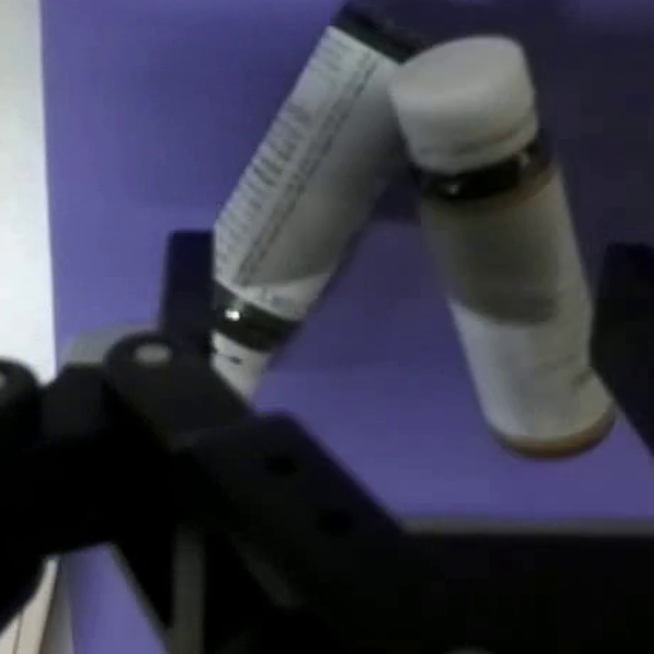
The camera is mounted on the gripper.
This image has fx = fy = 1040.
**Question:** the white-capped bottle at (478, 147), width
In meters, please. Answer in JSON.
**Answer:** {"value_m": 0.023}

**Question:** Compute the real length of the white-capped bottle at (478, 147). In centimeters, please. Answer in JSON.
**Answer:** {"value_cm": 7.6}

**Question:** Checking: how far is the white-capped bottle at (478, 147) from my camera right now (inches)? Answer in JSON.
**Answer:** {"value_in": 6.6}

